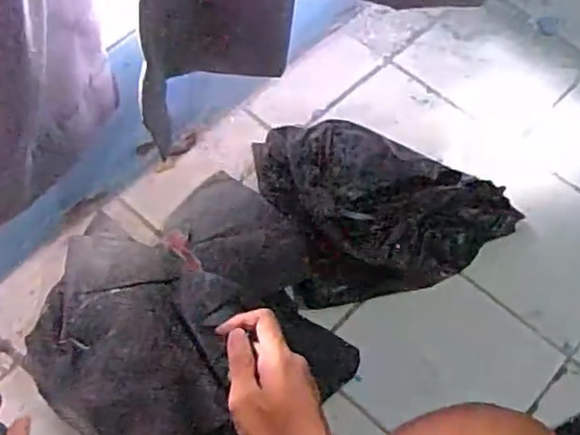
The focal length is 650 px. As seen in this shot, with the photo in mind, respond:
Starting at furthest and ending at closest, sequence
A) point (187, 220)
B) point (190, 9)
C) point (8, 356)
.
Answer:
point (187, 220)
point (8, 356)
point (190, 9)

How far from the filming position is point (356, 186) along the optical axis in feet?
2.381

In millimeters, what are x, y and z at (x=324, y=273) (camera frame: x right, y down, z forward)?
(36, 63, 701)

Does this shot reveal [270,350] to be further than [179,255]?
No

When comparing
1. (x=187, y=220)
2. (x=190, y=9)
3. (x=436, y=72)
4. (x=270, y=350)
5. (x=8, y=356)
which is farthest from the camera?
(x=436, y=72)

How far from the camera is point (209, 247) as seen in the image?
0.695 metres

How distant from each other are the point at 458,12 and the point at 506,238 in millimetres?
372

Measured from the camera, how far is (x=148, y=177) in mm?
777

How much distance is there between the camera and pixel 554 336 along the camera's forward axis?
0.714 meters

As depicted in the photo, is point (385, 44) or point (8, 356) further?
point (385, 44)

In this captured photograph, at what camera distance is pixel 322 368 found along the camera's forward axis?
649 millimetres

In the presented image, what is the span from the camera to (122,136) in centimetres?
72.4

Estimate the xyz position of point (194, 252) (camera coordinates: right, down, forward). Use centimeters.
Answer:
(-10.1, 3.9, 67.6)

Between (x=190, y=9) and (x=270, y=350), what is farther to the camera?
(x=190, y=9)

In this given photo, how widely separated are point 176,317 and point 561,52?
67.6cm

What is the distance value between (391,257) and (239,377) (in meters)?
0.306

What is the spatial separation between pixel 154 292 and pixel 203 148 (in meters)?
0.237

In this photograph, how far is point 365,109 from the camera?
2.786 ft

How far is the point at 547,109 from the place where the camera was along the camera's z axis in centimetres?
89.6

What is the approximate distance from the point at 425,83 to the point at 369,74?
0.077m

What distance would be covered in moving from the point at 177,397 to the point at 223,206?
23.3cm

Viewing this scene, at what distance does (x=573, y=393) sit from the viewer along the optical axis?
0.679 meters

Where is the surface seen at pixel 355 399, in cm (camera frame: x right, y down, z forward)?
(6.6, 18.5, 63.7)
